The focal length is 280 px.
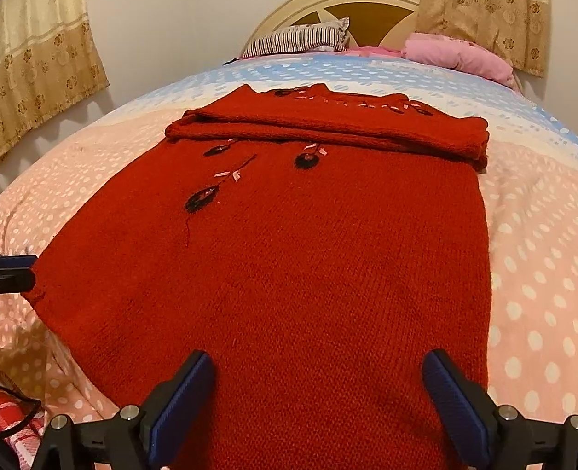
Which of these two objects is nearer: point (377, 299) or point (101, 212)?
point (377, 299)

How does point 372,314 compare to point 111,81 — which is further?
point 111,81

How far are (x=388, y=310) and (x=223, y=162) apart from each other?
0.189 metres

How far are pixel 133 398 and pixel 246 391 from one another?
5.3cm

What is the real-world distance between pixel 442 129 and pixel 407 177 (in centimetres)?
12.8

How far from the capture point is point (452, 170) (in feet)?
0.654

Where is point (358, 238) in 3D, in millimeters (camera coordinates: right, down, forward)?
(36, 2, 146)

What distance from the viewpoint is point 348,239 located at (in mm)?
147

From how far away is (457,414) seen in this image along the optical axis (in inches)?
2.45

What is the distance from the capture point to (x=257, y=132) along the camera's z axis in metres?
0.276

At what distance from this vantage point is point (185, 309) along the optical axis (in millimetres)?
125

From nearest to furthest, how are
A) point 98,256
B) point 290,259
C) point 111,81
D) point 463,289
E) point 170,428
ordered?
point 170,428, point 463,289, point 290,259, point 98,256, point 111,81

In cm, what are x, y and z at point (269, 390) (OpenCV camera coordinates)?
(-0.8, 5.8, 9.5)

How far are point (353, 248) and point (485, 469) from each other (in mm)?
115

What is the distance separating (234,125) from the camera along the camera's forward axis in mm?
309

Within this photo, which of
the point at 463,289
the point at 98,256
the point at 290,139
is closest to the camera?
the point at 463,289

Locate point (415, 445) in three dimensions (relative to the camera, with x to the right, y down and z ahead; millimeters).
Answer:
(43, 72, 71)

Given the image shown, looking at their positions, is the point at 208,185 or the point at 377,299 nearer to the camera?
the point at 377,299

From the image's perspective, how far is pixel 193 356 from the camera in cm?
9.8

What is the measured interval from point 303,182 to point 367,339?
124 millimetres

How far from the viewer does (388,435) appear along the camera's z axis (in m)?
0.076

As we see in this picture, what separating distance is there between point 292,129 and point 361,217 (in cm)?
16.0

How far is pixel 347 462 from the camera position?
0.071 m
